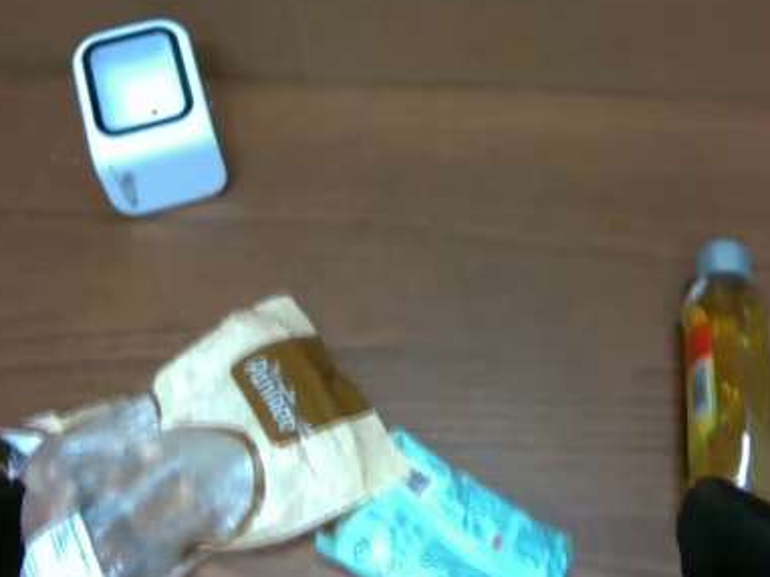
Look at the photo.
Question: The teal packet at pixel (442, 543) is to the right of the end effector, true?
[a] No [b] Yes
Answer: [b] Yes

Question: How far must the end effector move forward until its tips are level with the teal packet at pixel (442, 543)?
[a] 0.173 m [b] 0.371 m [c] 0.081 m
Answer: [a] 0.173 m

